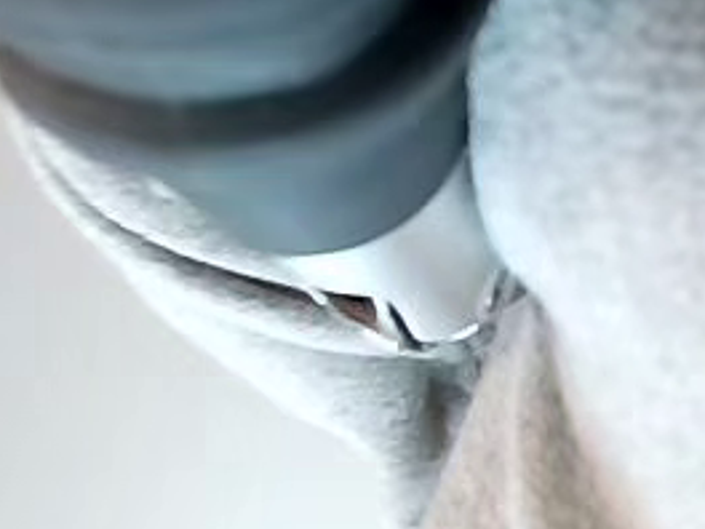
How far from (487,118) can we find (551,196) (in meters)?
0.011

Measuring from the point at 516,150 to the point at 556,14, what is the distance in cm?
1.7

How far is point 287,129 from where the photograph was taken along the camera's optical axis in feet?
0.245

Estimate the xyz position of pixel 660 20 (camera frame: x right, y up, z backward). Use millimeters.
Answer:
(27, 21, -70)

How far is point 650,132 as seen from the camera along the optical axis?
0.246 feet

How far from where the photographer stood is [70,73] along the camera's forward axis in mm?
74

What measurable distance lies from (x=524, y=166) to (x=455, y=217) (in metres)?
0.015

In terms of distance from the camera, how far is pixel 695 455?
81 mm

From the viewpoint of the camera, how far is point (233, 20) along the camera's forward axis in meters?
0.064

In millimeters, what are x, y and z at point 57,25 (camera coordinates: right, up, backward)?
(-22, 18, -68)

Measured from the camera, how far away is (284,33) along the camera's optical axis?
0.066 m

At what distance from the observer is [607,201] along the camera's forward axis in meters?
0.081

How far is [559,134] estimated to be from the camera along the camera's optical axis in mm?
83

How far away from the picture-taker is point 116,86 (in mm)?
73

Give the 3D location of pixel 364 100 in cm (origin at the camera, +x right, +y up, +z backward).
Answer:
(0.1, 1.4, -7.3)
